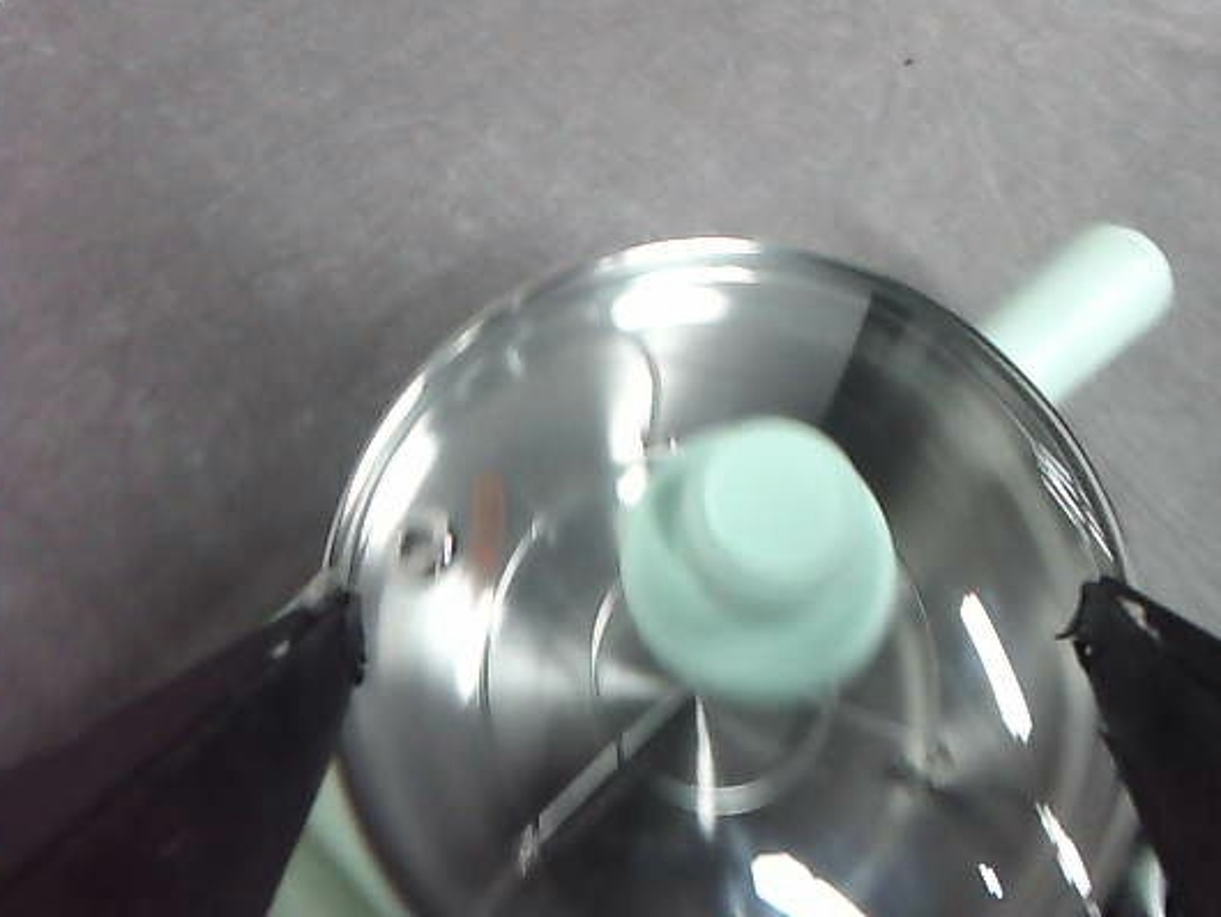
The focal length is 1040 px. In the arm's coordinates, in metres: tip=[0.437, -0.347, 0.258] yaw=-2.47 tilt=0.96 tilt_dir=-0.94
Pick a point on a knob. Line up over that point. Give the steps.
Knob: at (759, 554)
Spot straight below the gripper: (700, 819)
Offset right in the image ≈ 0.007 m
Offset up in the image ≈ 0.023 m
Image right, in the arm's axes = (cos(yaw), sin(yaw)) = (cos(-2.47), sin(-2.47)) = (-0.783, -0.622)
Image up, in the arm's axes = (-sin(yaw), cos(yaw)) = (0.622, -0.783)
Move = offset right × image right + offset up × image up = 0.007 × (-0.783, -0.622) + 0.023 × (0.622, -0.783) = (0.009, -0.022) m
Target = tip + move = (0.437, -0.347) + (0.009, -0.022) = (0.446, -0.369) m
Length of the move = √(0.009² + (-0.022)²) = 0.024 m
Lined up already (within 0.02 m)? 0.024 ≥ 0.02, so no
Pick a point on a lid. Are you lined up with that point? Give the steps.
Lid: at (519, 505)
Spot straight below the gripper: (700, 819)
Offset right in the image ≈ -0.040 m
Offset up in the image ≈ 0.056 m
Image right, in the arm's axes = (cos(yaw), sin(yaw)) = (cos(-2.47), sin(-2.47)) = (-0.783, -0.622)
Image up, in the arm's axes = (-sin(yaw), cos(yaw)) = (0.622, -0.783)
Move = offset right × image right + offset up × image up = -0.040 × (-0.783, -0.622) + 0.056 × (0.622, -0.783) = (0.066, -0.019) m
Target = tip + move = (0.437, -0.347) + (0.066, -0.019) = (0.503, -0.366) m
Length of the move = √(0.066² + (-0.019)²) = 0.069 m
Lined up (within 0.02 m)? 0.069 ≥ 0.02, so no
